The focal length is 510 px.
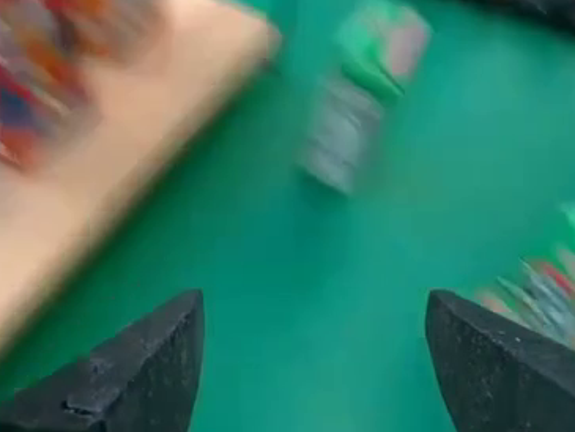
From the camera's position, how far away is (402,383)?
1.079 feet

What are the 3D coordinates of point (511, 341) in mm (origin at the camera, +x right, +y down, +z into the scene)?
(35, 20, 80)

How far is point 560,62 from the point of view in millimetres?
526

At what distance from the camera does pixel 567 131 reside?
1.549ft

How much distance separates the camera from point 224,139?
0.417 metres

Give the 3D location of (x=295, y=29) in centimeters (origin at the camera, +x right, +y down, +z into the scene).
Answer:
(0.7, -18.2, 50.0)

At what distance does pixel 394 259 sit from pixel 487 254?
0.243 feet

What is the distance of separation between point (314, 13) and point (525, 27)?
0.228 m

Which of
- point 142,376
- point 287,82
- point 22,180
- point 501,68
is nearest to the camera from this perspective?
point 142,376

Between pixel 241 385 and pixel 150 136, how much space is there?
17.8 centimetres

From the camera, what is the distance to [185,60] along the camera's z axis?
395 mm

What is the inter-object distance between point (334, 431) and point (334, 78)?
0.214m

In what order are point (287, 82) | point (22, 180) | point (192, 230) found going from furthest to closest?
point (287, 82) > point (192, 230) > point (22, 180)

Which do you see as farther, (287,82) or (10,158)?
(287,82)

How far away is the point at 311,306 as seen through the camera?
349 millimetres

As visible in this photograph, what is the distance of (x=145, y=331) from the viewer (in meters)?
0.083

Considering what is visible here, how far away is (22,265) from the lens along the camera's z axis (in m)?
0.292

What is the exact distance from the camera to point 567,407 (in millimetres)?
64

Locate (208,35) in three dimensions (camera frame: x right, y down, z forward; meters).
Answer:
(-0.064, -0.146, 0.413)

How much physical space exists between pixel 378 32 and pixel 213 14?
0.172 m

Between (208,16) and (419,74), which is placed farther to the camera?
(419,74)

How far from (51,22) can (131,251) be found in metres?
0.153

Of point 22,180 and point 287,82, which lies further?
point 287,82
